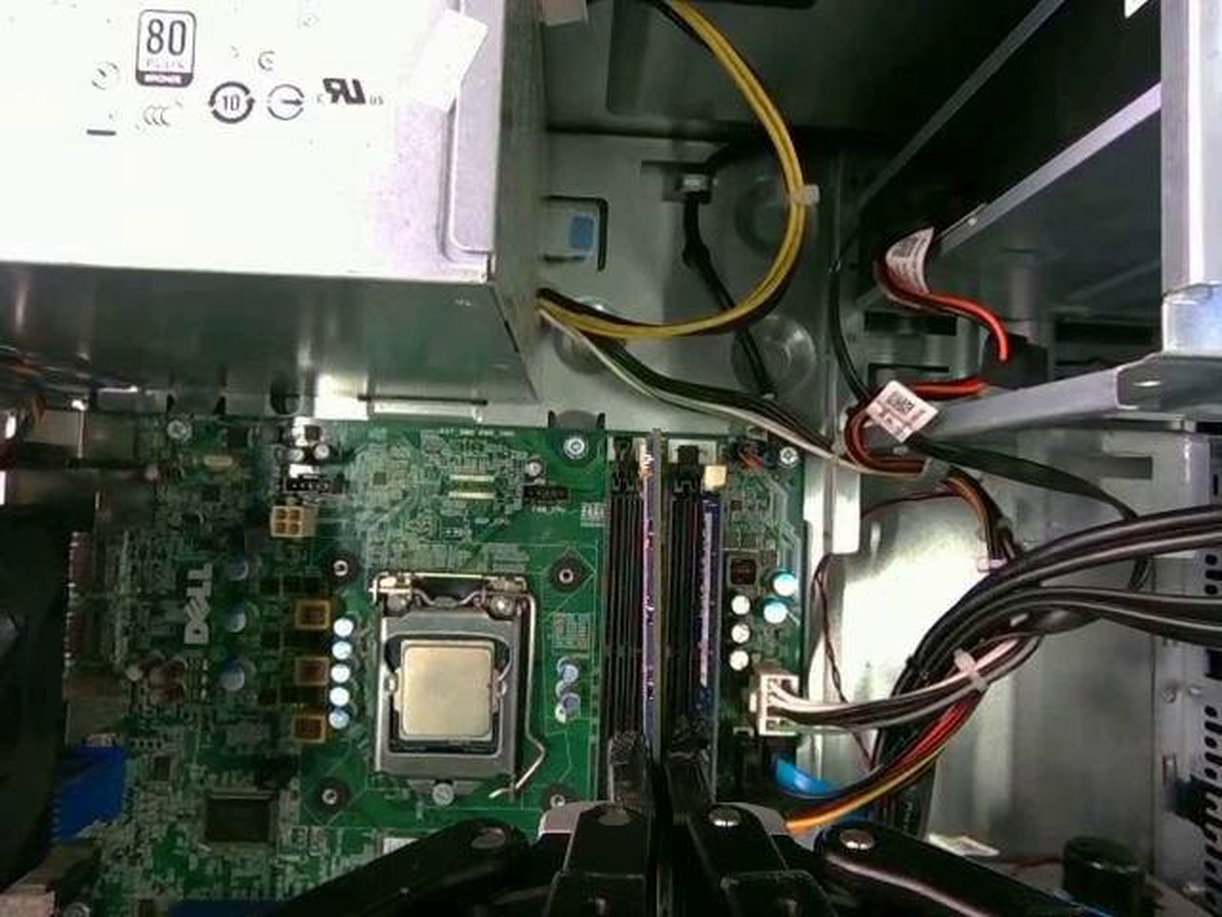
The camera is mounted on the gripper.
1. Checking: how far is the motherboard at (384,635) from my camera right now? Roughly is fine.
10 in.
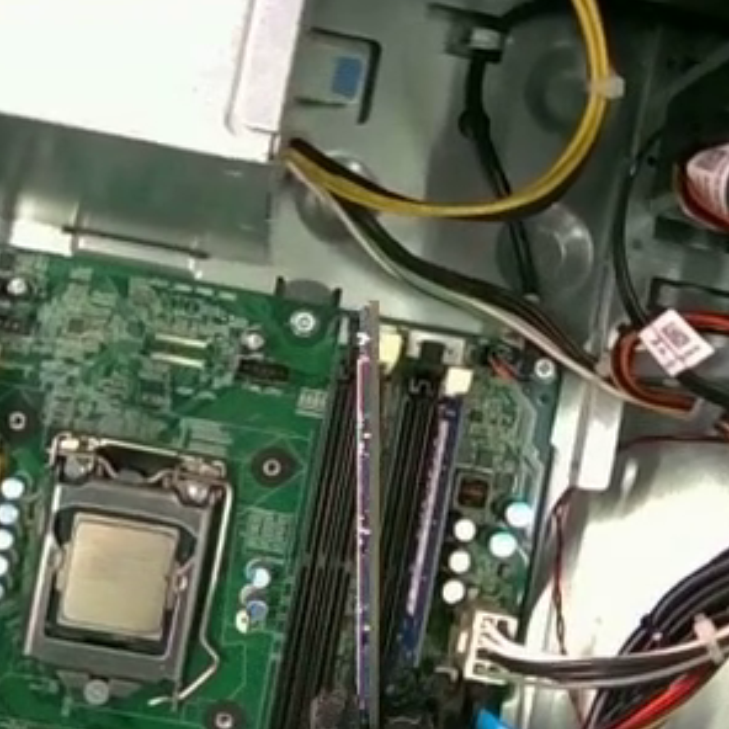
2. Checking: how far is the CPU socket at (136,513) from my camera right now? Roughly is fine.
11 in.
